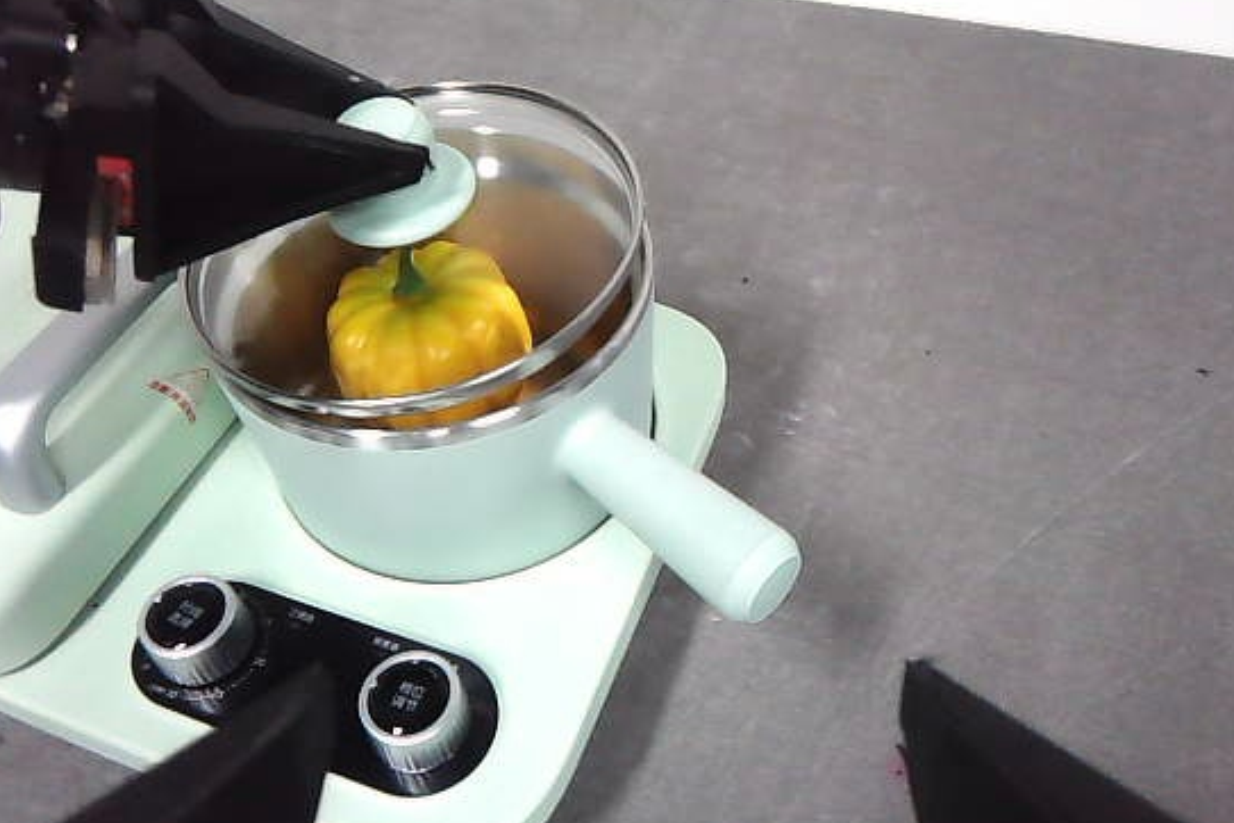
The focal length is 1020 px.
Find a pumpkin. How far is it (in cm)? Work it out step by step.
Pixel: (426, 321)
Opposite edges: (329, 345), (512, 290)
Size in the image = √((512 − 329)² + (345 − 290)²) = 191 px
Actual size ≈ 7.3 cm
Distance = focal length × actual size ÷ size in the image = 1020 × 7.3 ÷ 191 = 39.0 cm
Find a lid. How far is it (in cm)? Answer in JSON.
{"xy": [564, 169], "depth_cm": 38.0}
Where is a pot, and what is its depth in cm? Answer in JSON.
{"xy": [462, 501], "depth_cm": 33.5}
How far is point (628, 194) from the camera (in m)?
0.359
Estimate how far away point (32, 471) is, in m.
0.350
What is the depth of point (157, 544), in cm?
38.9
